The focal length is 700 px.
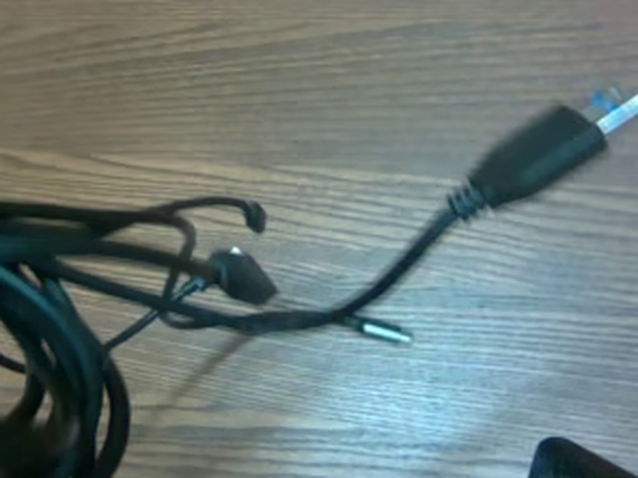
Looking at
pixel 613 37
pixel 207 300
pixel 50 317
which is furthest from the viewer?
pixel 613 37

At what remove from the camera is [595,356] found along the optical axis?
41.6 cm

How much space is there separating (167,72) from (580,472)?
0.481 metres

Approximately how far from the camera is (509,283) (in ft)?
1.428

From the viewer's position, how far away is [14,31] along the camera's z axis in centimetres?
55.8

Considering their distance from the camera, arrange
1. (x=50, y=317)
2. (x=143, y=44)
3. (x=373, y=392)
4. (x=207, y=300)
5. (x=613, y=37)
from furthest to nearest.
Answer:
1. (x=143, y=44)
2. (x=613, y=37)
3. (x=207, y=300)
4. (x=373, y=392)
5. (x=50, y=317)

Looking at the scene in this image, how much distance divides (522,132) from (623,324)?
0.129m

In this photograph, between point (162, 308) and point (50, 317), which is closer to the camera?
point (50, 317)

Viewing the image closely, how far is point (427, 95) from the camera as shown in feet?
1.598

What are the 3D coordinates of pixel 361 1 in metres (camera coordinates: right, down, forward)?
(0.029, -0.175, 0.522)

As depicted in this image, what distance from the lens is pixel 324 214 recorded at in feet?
1.522

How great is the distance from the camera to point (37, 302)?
155 millimetres

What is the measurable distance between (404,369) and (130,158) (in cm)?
24.0

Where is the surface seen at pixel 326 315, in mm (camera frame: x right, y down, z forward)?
(3, 47, 440)

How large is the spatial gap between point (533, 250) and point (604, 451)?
11.4cm

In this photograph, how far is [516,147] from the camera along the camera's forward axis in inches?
18.33

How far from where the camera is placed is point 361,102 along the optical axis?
1.611 ft

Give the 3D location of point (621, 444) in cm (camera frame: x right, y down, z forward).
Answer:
(15.3, 10.6, 39.9)

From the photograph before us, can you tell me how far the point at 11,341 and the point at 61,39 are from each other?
0.254 meters

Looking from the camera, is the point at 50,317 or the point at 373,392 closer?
the point at 50,317

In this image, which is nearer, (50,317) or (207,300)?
(50,317)

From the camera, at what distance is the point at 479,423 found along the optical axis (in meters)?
0.409

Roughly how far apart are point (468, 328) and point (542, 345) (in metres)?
0.039
